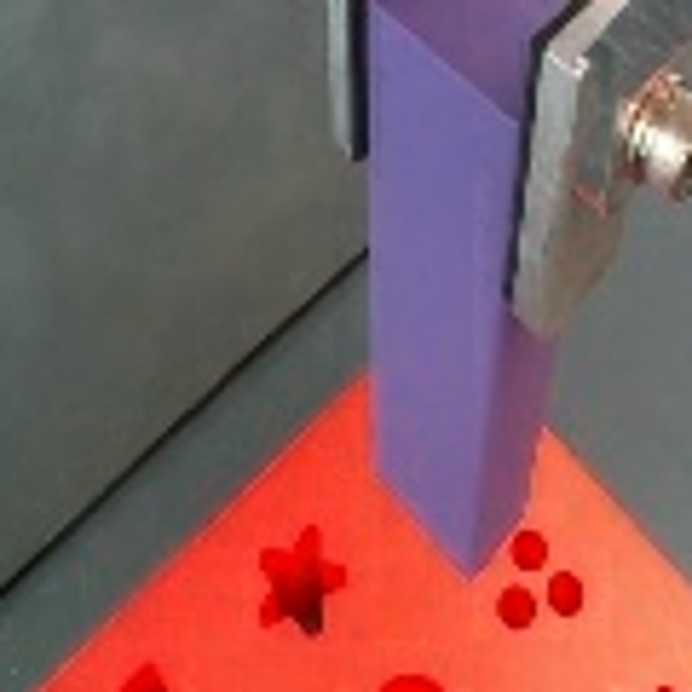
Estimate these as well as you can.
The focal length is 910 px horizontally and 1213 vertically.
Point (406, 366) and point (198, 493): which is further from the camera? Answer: Point (198, 493)
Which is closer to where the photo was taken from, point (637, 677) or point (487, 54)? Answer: Point (487, 54)
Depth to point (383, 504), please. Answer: 37.7 centimetres
